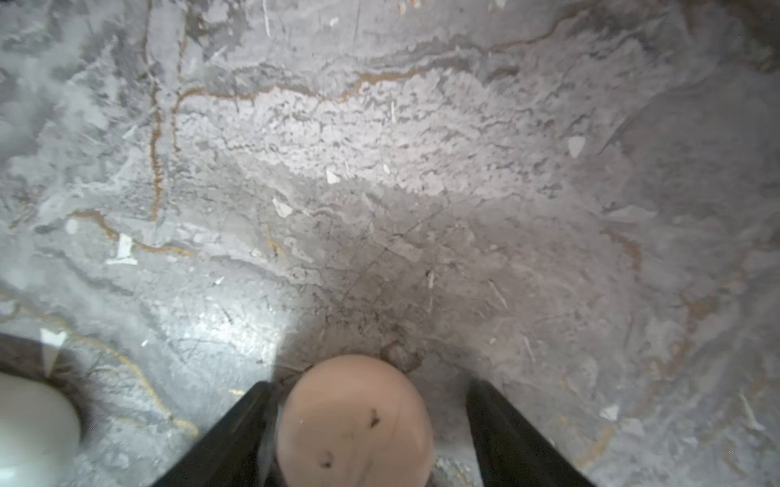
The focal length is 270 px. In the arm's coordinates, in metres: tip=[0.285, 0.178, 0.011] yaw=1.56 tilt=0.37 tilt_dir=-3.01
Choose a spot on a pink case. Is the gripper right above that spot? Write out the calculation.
Pink case: at (354, 417)
Spot straight below the gripper: (376, 395)
Offset right in the image ~ -0.005 m
Offset up in the image ~ 0.007 m (measured parallel to the ground, though from here the point appears below the landing spot)
Image right, in the arm's axes = (cos(yaw), sin(yaw)) = (cos(1.56), sin(1.56)) = (0.011, 1.000)
Image up, in the arm's axes = (-sin(yaw), cos(yaw)) = (-1.000, 0.011)
Move = offset right * image right + offset up * image up = -0.005 * (0.011, 1.000) + 0.007 * (-1.000, 0.011) = (-0.007, -0.005) m
Goal = tip + move = (0.285, 0.178) + (-0.007, -0.005) = (0.278, 0.173) m
Length of the move = sqrt((-0.007)**2 + (-0.005)**2) = 0.009 m
Lined up (within 0.02 m)? 0.009 < 0.02, so yes
